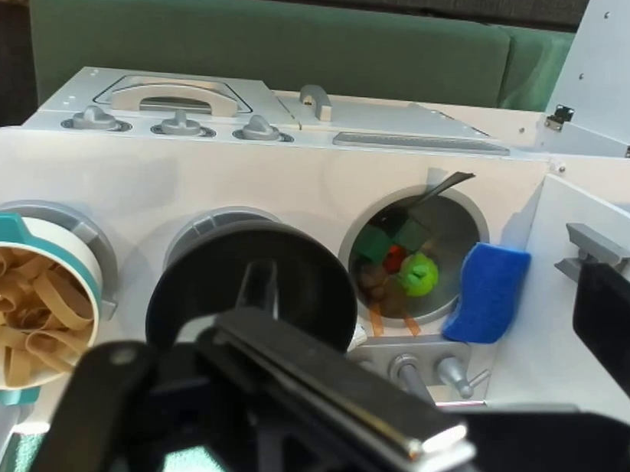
the blue sponge seen at x=495, y=266 depth: 574 mm.
the blue sponge seen at x=495, y=266 end-to-end length: 110 mm.
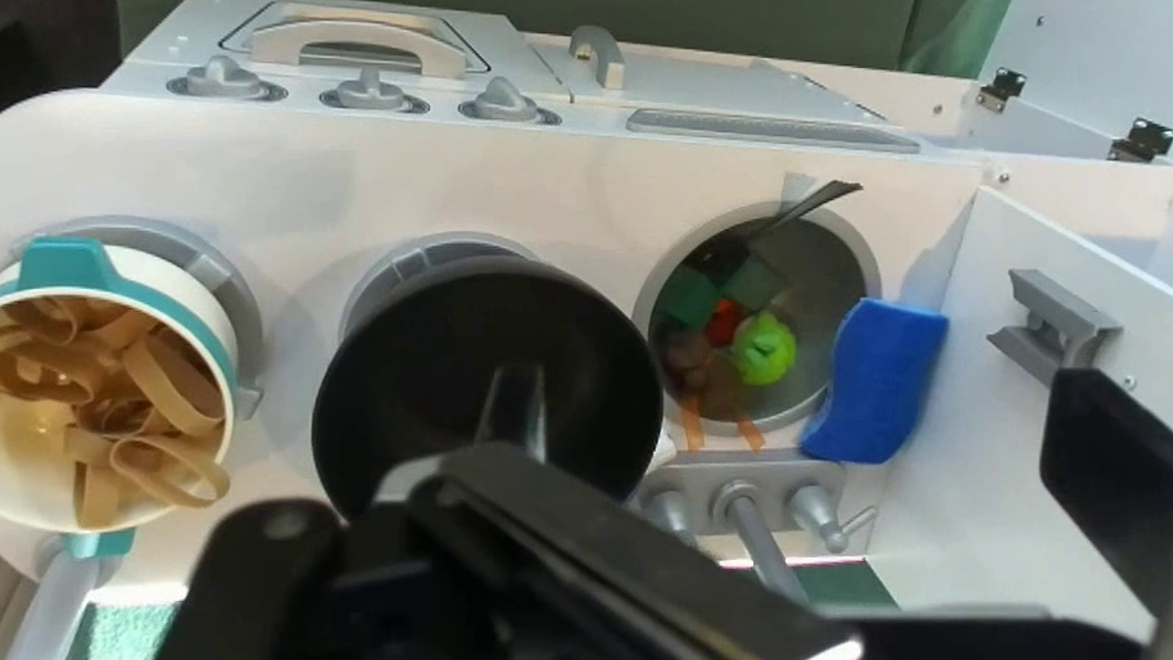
the blue sponge depth: 584 mm.
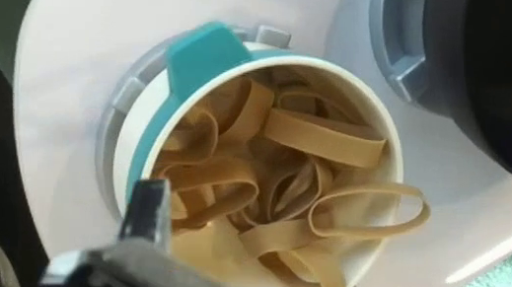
the teal handle seen at x=202, y=54 depth: 282 mm.
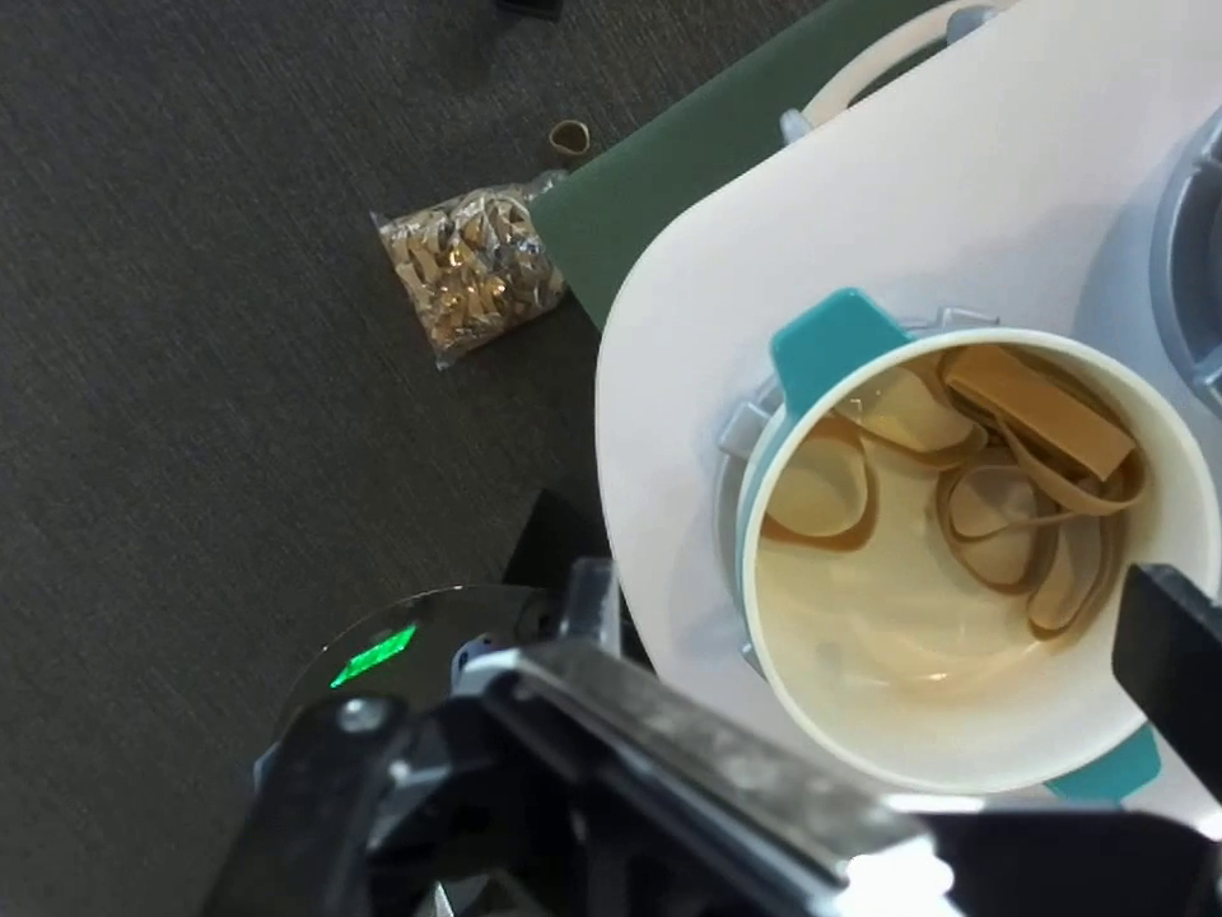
the teal handle seen at x=842, y=335 depth: 231 mm.
